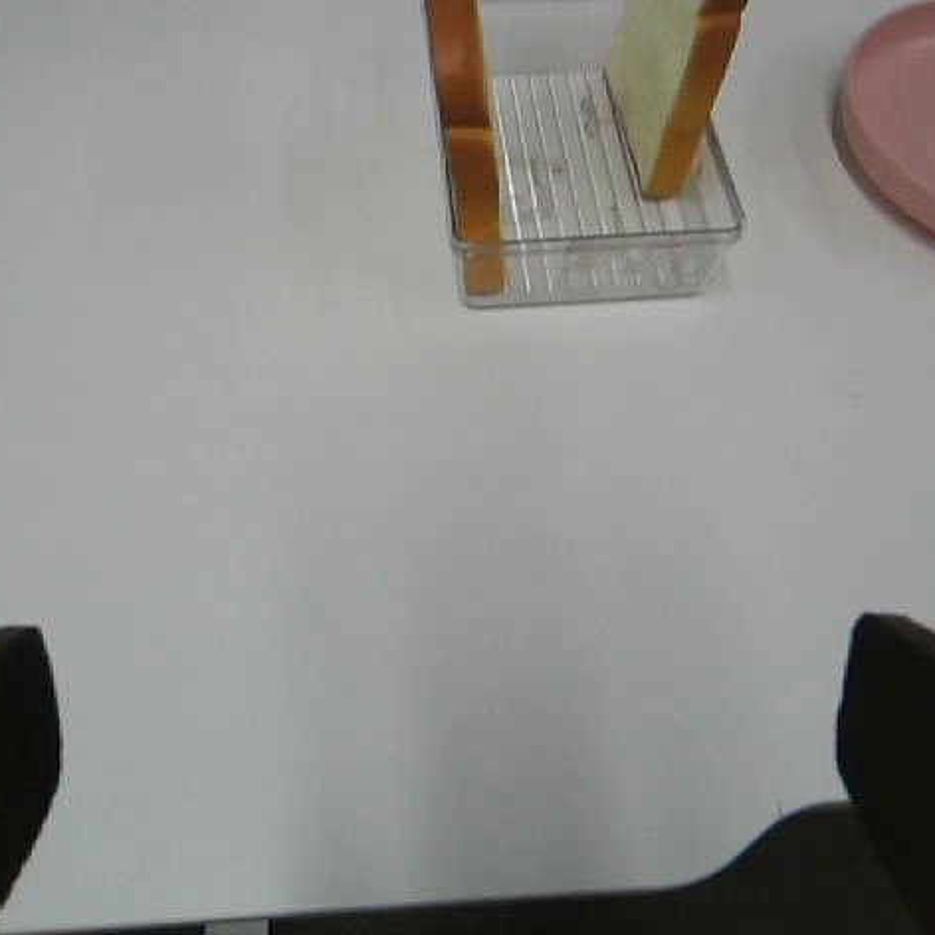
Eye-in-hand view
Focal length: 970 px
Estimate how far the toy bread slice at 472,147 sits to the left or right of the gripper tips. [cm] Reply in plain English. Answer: Compared with the fingertips, the toy bread slice at 472,147 sits off to the side by 1.5 centimeters right.
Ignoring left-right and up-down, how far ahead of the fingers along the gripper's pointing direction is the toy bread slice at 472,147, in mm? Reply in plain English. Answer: Counting only the direction the gripper points, the toy bread slice at 472,147 is ahead of the jaw tips by 317 millimeters.
